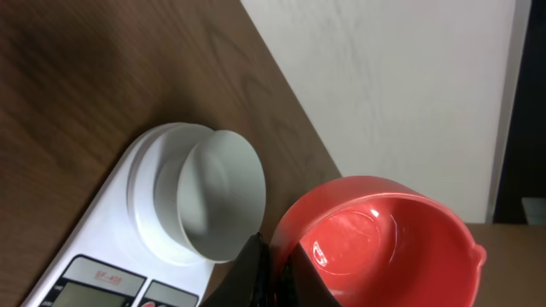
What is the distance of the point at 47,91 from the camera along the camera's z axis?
0.213 meters

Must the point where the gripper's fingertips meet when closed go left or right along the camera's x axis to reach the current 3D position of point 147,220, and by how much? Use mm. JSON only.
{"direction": "left", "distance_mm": 111}

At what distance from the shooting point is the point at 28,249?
197 mm

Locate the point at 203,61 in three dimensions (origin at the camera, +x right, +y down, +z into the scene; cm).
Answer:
(-9.3, -12.0, 36.1)

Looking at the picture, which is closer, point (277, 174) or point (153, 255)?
point (153, 255)

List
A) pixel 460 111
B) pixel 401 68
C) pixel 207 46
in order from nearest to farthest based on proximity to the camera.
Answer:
1. pixel 207 46
2. pixel 401 68
3. pixel 460 111

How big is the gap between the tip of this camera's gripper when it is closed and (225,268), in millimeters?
304

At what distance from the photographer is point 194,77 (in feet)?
1.135

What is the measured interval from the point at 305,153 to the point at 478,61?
1.133 ft

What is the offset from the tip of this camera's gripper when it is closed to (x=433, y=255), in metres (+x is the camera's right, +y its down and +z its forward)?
(0.057, 0.003, 0.002)

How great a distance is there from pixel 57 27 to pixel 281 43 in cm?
34.0

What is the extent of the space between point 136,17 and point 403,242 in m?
0.314

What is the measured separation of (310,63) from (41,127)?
0.415 meters

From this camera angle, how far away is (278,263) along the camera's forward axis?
3.01 inches

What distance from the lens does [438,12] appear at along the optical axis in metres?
0.390

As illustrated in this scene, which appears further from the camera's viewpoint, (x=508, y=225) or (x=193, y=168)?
(x=508, y=225)

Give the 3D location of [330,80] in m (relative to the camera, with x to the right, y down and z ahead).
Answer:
(0.107, -0.141, 0.535)

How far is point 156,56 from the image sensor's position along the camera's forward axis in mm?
300

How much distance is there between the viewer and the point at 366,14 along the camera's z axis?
0.414 meters

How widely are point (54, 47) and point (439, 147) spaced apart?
0.684m

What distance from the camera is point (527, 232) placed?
0.766m

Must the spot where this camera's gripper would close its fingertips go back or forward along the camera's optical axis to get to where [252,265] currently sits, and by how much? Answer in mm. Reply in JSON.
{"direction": "back", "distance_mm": 23}

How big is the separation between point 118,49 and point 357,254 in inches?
10.90

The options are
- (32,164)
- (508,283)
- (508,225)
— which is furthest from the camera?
(508,225)

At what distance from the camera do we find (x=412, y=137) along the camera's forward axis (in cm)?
61.5

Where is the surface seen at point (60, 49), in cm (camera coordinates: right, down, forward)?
(-17.4, -8.5, 22.2)
